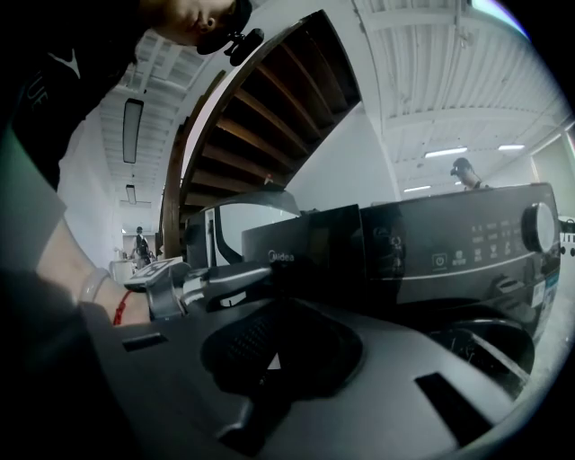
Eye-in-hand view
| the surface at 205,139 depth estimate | 88.1 cm |
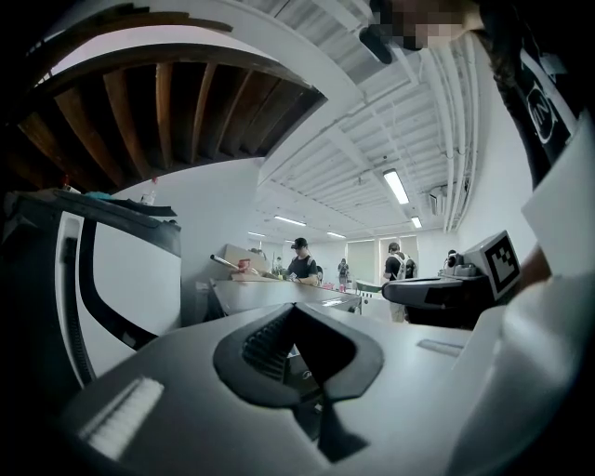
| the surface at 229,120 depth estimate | 105.9 cm |
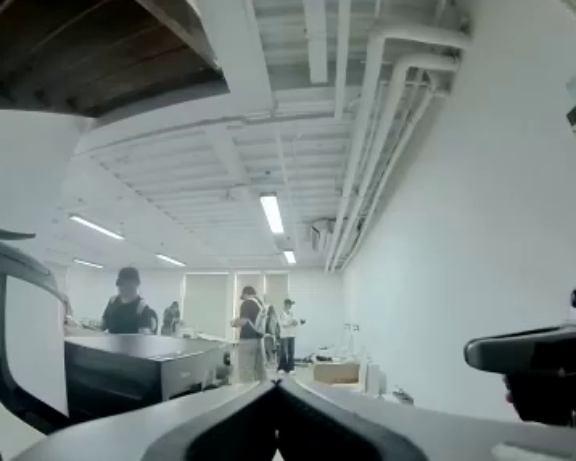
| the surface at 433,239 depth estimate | 165.4 cm |
